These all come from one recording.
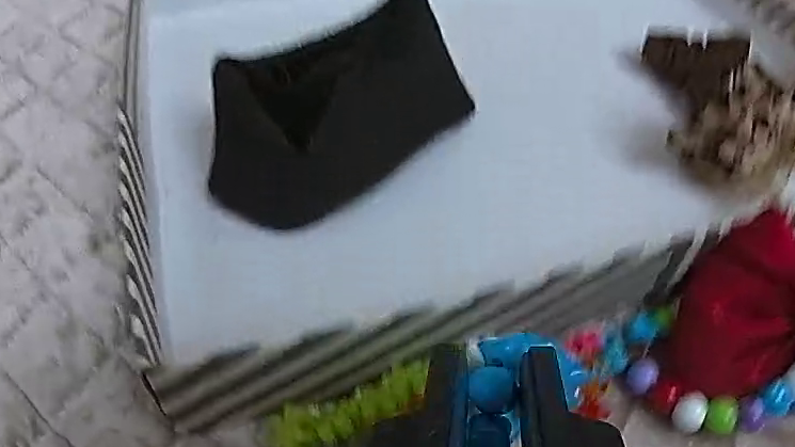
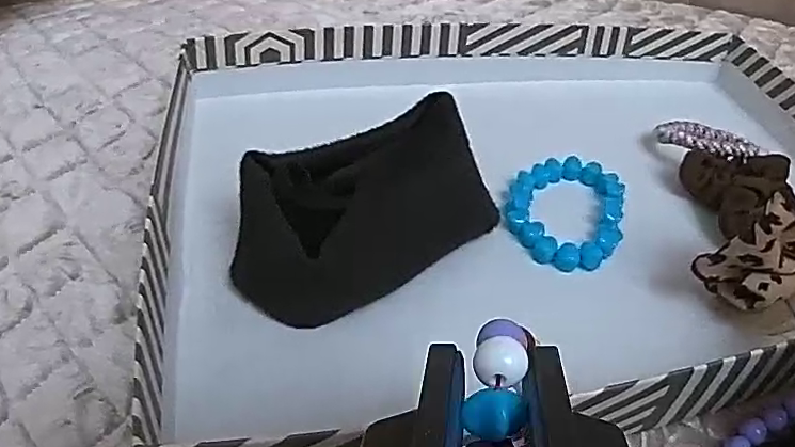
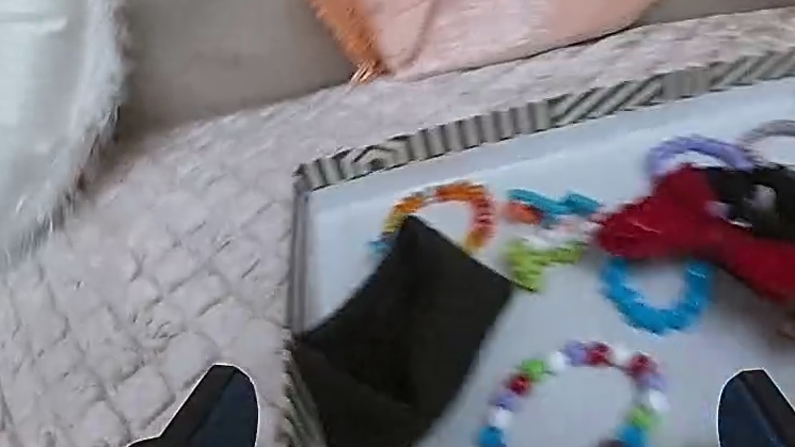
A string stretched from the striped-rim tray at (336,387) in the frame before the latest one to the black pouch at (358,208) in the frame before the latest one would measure 57 millimetres.
